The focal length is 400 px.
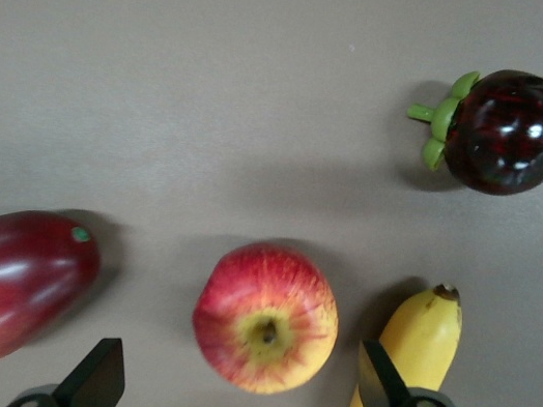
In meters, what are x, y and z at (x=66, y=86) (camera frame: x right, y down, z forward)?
(-0.123, -0.071, 0.240)

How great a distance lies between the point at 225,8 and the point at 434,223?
178mm

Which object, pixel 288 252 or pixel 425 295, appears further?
pixel 425 295

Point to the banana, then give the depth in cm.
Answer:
[410,355], 21.3 cm

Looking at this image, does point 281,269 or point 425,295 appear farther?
point 425,295

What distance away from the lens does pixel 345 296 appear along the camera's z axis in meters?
0.248

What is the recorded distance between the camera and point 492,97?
0.191m

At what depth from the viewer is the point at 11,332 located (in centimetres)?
20.3

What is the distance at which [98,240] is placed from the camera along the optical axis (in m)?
0.248

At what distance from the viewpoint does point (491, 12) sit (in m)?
0.232

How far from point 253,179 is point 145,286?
95 mm

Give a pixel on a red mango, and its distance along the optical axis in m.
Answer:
[9,284], 0.195 m

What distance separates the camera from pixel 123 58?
238 millimetres

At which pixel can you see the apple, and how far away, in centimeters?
(265, 316), 18.8 centimeters

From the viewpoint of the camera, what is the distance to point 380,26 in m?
0.234

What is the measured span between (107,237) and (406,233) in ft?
0.604

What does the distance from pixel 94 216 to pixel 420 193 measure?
0.653ft

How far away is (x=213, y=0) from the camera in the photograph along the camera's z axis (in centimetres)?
23.4

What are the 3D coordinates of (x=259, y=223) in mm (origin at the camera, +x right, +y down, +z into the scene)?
(-7, 12, 245)

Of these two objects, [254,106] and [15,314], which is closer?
[15,314]
